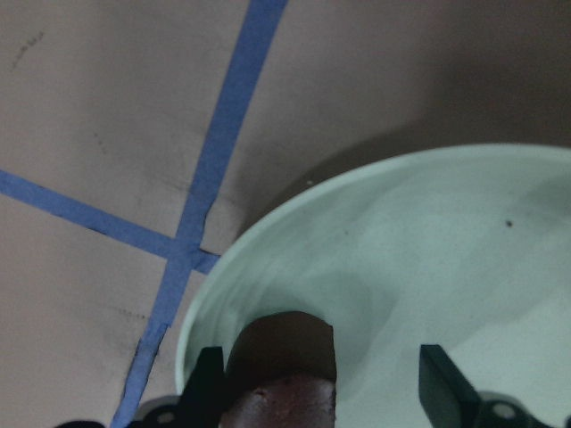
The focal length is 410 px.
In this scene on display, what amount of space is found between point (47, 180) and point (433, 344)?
0.525ft

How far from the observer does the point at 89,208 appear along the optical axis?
158 millimetres

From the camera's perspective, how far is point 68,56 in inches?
5.30

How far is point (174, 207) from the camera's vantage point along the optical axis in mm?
153

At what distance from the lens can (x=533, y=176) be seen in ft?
0.38

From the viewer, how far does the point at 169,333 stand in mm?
179

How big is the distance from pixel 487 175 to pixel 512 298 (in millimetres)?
56

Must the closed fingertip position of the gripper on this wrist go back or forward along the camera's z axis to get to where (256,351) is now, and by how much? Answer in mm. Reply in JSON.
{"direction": "back", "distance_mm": 20}

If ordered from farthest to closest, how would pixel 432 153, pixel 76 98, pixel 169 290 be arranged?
pixel 169 290 > pixel 76 98 > pixel 432 153

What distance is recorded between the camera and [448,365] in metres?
0.13

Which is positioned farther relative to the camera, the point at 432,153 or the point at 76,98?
the point at 76,98

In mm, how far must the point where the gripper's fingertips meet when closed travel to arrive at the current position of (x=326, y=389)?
28

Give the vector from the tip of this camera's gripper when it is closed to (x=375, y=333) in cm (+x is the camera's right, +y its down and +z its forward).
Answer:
(2.2, -1.1, 0.1)

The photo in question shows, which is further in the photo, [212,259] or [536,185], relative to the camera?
[212,259]

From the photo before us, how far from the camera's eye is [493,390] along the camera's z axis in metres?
0.17

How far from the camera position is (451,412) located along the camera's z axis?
117 millimetres

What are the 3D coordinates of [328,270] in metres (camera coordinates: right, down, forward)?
(0.014, 0.021, 0.151)

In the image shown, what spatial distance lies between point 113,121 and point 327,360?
110 millimetres

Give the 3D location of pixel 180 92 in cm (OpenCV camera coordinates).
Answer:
(-3.6, -4.0, 13.5)

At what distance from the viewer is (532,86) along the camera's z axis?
12.2 cm

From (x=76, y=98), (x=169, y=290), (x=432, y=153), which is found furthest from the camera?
(x=169, y=290)

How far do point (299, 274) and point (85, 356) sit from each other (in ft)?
0.37

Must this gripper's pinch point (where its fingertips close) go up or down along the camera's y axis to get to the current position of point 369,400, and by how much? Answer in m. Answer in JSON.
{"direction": "down", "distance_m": 0.022}

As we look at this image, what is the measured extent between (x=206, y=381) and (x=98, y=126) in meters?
0.09

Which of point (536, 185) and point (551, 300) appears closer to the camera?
point (536, 185)

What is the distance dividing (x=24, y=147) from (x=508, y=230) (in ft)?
0.57

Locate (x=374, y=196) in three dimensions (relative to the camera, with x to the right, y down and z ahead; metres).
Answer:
(0.026, -0.005, 0.128)
